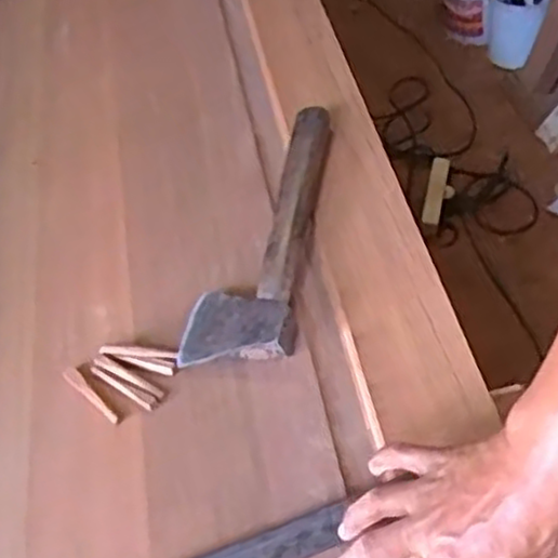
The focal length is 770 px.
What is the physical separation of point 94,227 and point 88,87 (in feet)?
0.787

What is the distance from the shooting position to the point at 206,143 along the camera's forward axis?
36.71 inches

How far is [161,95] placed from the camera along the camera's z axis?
983mm

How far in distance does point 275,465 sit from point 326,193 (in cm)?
29.8

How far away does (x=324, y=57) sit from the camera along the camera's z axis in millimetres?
938

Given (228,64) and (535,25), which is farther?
(535,25)

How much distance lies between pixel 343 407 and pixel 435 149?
1352 millimetres

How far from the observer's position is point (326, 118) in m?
0.876

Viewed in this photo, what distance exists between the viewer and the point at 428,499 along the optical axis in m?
0.528

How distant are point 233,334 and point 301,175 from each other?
0.189m

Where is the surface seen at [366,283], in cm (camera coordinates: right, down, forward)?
(8.5, 0.4, 74.8)

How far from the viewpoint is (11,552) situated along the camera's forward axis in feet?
2.221

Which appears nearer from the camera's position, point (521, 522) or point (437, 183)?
point (521, 522)

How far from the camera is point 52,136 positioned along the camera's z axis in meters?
0.957

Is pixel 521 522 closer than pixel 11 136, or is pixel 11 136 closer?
pixel 521 522

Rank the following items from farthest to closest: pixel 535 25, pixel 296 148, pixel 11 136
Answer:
pixel 535 25 → pixel 11 136 → pixel 296 148

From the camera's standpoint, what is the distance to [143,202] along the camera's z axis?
0.879 m

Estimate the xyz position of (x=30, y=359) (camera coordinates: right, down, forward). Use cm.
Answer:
(-23.8, 7.5, 78.8)

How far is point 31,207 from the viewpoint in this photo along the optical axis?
904 mm

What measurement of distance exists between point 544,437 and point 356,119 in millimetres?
504

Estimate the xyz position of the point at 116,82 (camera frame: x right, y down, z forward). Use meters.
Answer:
(-0.212, -0.258, 1.010)

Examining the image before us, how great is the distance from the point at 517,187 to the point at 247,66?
1002 millimetres

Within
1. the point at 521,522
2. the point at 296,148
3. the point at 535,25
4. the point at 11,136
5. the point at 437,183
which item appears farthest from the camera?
the point at 535,25
